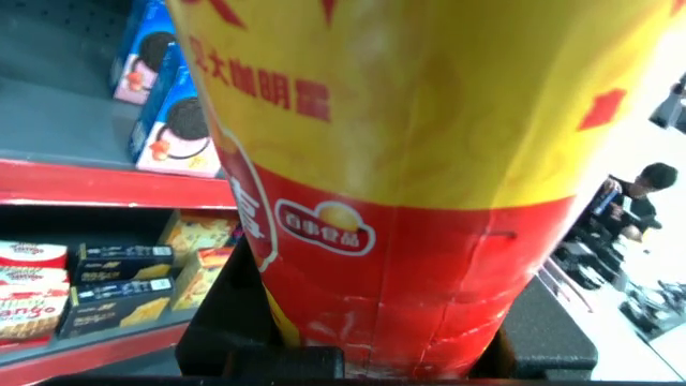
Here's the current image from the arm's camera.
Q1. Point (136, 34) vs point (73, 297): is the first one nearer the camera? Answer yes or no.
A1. yes

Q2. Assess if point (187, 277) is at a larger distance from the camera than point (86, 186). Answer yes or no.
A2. yes

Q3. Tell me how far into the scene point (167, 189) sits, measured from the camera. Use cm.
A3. 42.6 cm

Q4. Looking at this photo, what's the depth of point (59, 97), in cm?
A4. 41.6 cm

